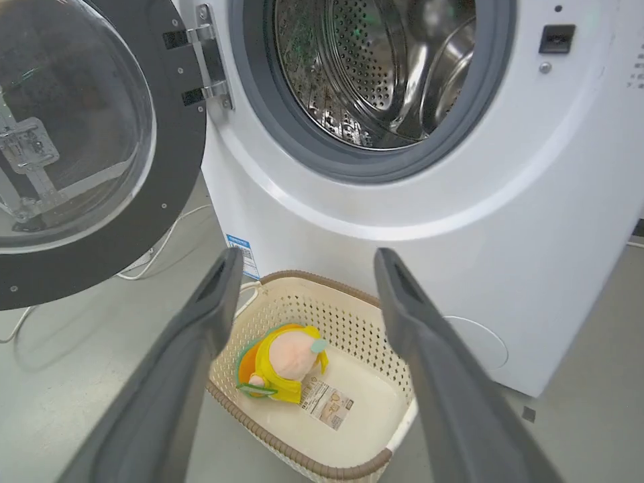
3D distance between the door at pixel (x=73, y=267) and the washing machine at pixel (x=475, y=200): 0.529 m
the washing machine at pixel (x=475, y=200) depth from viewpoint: 0.380 m
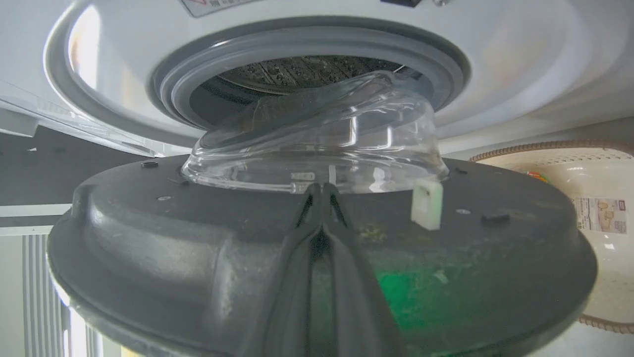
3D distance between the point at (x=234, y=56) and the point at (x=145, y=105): 0.153 m
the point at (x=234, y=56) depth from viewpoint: 0.157 m
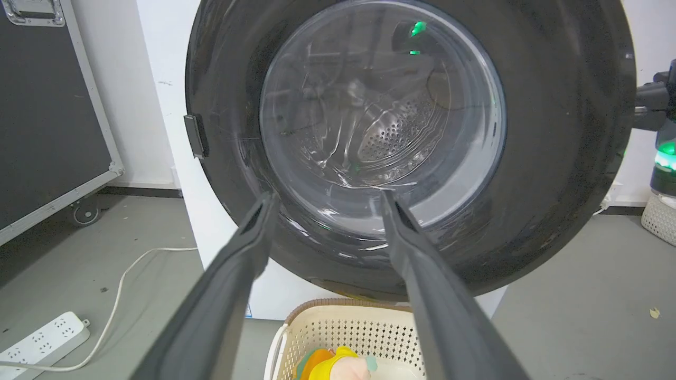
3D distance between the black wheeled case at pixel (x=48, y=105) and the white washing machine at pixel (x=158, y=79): 0.736 m
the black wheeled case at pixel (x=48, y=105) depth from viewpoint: 0.731 m
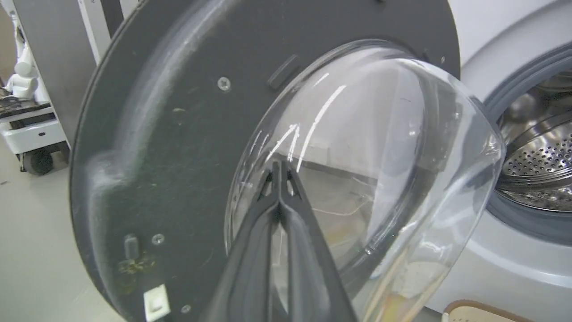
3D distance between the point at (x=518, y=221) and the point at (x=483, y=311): 0.203 m
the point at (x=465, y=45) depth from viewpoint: 0.316 m
